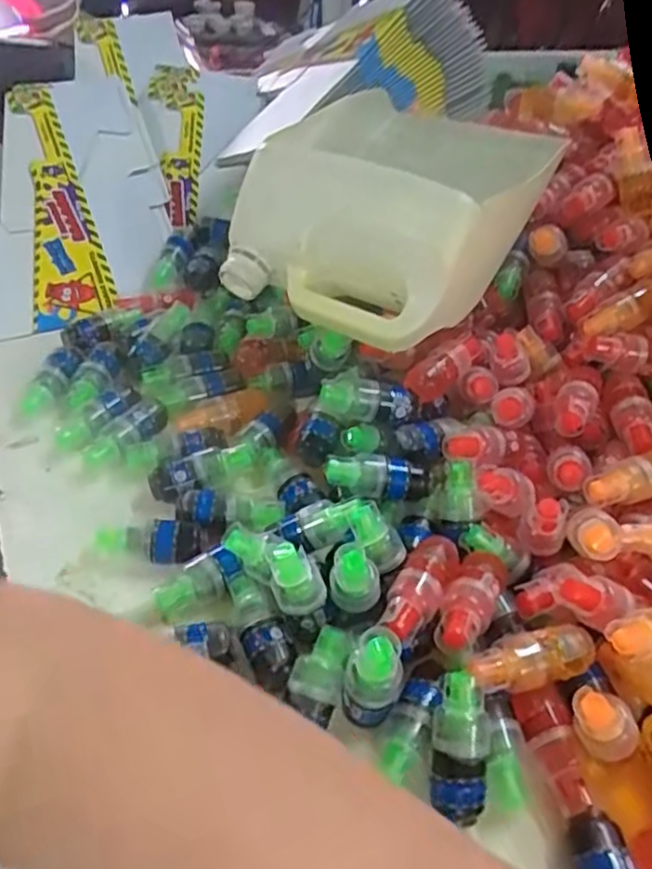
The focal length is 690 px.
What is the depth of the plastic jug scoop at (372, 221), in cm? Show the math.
Edges: (251, 161), (507, 256)
Actual size ≈ 23.3 cm
Size in pixels = √((507 − 251)² + (256 − 161)²) = 273 px
Distance from the camera = focal length × actual size ÷ size in pixels = 690 × 23.3 ÷ 273 = 58.9 cm
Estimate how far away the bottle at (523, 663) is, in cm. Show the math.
Edges: (471, 674), (595, 643)
Actual size ≈ 7.6 cm
Size in pixels = √((595 − 471)² + (674 − 643)²) = 128 px
Distance from the camera = focal length × actual size ÷ size in pixels = 690 × 7.6 ÷ 128 = 41.0 cm
